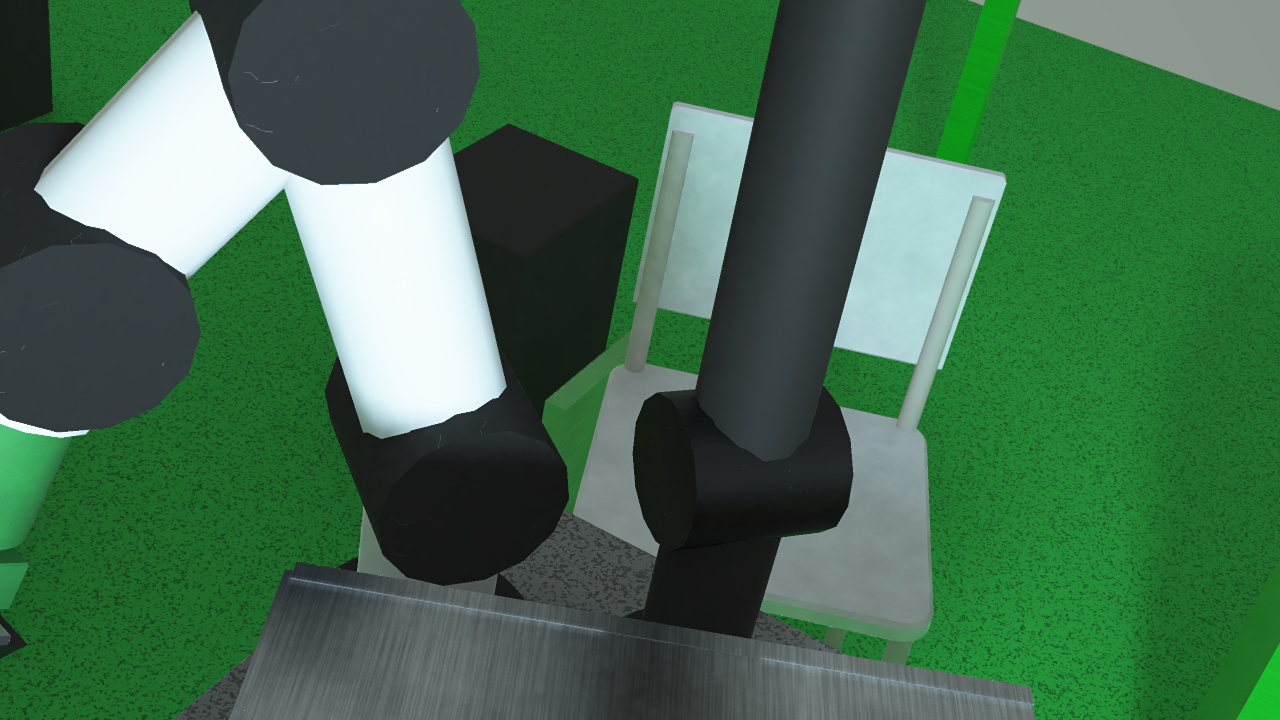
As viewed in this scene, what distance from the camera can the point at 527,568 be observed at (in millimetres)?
1070

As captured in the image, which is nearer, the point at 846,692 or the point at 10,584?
the point at 846,692

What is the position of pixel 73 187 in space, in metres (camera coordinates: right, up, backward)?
(-0.262, 0.080, -0.718)

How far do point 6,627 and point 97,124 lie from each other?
0.27 m

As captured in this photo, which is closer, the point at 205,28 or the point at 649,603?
the point at 205,28

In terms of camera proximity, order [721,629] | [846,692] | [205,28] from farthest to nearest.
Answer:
[721,629] → [205,28] → [846,692]

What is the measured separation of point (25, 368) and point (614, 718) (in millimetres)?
339

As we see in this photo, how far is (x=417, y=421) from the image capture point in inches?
32.18

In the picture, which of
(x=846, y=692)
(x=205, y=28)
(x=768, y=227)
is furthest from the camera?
(x=768, y=227)

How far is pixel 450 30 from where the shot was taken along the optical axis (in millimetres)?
669

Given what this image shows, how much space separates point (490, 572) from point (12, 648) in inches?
9.90

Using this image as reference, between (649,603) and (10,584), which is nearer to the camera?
(10,584)

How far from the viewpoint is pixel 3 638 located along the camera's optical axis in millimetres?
781

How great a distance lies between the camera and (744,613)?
90.8 cm

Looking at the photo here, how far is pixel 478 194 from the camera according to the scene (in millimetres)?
2401

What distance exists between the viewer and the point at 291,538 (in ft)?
7.87

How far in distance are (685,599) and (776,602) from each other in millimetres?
917

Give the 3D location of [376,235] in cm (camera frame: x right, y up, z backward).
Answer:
(-12.5, 5.9, -73.8)

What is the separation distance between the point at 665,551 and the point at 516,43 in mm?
3322

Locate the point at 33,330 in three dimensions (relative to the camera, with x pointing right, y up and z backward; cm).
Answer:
(-28.1, 1.4, -72.1)

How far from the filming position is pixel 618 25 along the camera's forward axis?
4.29 meters

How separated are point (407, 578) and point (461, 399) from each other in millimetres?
132

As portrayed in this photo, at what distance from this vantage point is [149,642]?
2.18 metres
